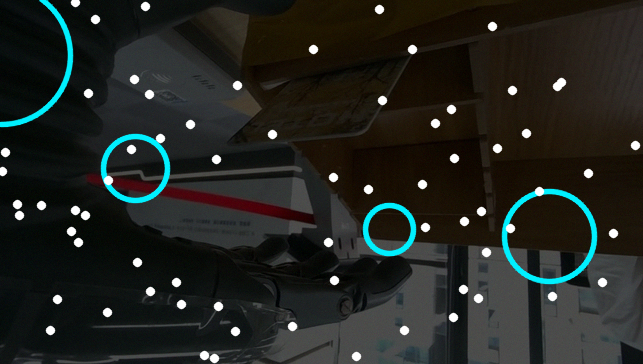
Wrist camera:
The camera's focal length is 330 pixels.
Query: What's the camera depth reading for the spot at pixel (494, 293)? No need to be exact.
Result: That's 11 feet.
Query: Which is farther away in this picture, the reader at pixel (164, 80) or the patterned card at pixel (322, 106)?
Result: The reader is more distant.
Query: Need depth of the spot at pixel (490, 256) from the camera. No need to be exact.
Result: About 11 feet.
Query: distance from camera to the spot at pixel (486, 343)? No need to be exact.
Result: The depth is 10 feet.
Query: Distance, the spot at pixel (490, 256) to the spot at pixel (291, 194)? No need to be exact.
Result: Looks like 7 feet.
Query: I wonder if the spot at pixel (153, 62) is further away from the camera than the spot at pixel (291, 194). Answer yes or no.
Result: No
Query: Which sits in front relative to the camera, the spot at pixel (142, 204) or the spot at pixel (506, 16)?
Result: Going with the spot at pixel (506, 16).
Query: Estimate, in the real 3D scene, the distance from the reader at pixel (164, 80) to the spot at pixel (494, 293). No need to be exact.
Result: My estimate is 12 feet.
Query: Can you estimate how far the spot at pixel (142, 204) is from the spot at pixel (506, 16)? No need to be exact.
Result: Roughly 16 feet in a straight line.
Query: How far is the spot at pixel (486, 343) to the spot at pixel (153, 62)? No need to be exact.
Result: That's roughly 12 feet.
